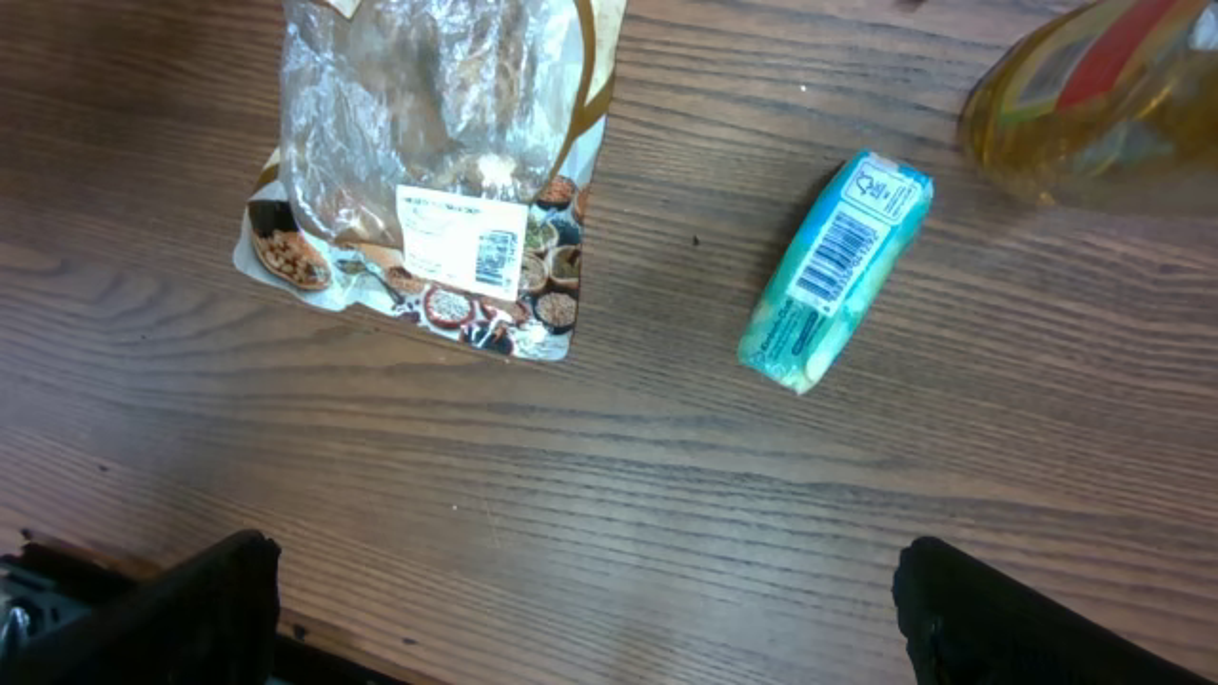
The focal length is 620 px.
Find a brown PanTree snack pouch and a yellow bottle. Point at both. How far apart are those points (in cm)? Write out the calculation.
Brown PanTree snack pouch: pixel (415, 208), depth ≈ 23.5 cm
Yellow bottle: pixel (1089, 124), depth ≈ 13.1 cm
Difference across the image ≈ 17.6 cm
Depth difference = 23.5 − 13.1 = 10.4 cm
Total distance = √(difference across the image² + depth difference²) = √(17.6² + 10.4²) = 20.4 cm
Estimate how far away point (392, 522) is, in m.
0.323
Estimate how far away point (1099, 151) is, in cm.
13.1
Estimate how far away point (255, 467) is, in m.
0.340
